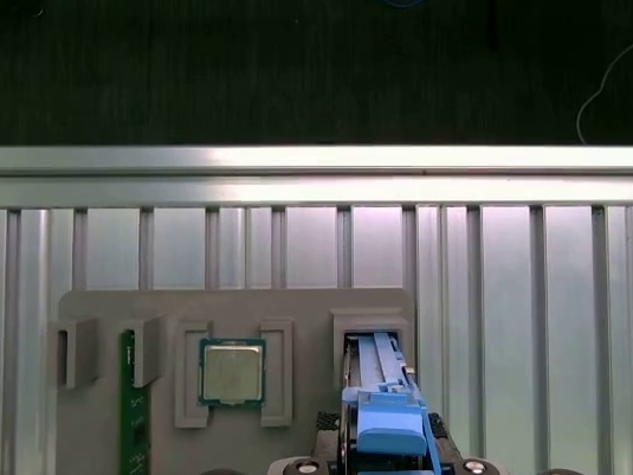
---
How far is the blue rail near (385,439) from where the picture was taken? 11.9 cm
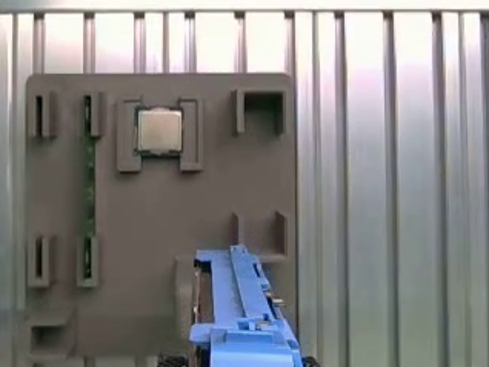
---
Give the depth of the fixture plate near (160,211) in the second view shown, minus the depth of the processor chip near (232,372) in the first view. 20.8 cm
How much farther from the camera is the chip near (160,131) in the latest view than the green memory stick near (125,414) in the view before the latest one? 21.2 cm
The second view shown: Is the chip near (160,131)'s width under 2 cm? no
